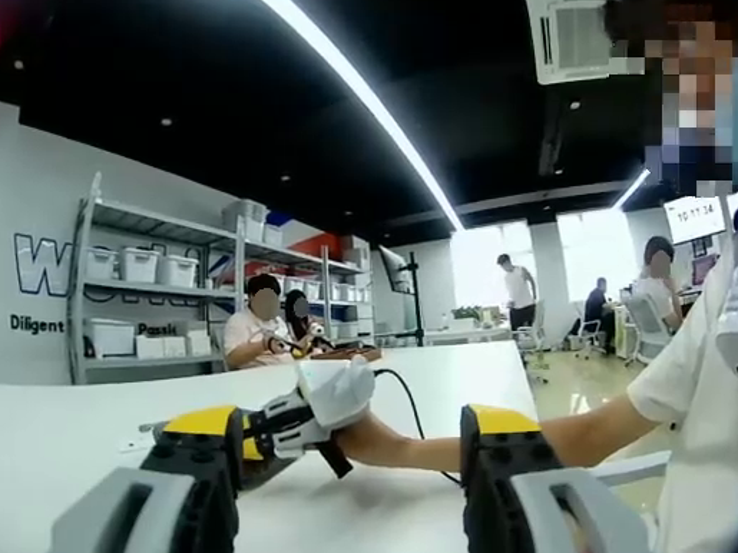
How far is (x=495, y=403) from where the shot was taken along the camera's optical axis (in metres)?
0.608

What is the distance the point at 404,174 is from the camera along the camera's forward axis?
4344 mm

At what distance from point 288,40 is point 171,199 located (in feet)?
6.814

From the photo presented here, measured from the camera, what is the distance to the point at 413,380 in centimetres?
98.1

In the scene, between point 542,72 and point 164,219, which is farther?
point 164,219

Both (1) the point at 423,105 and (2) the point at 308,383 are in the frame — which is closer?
(2) the point at 308,383

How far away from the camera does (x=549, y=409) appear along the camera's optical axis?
2540 millimetres

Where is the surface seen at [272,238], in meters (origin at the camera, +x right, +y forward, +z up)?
(-1.108, 3.366, 0.442)

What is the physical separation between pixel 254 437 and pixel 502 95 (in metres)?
3.574

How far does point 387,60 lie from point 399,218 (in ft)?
12.849

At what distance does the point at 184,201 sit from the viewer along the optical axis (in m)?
2.879

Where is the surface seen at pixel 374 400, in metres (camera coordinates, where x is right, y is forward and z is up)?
(0.019, 0.755, -0.328)

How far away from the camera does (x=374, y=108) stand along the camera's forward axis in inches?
86.05

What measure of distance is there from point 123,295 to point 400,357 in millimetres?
2466

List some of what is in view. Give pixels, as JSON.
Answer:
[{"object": "table", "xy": [70, 427]}]

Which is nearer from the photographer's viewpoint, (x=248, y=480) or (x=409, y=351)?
(x=248, y=480)

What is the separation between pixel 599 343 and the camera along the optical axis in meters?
4.158

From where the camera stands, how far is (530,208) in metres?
5.769
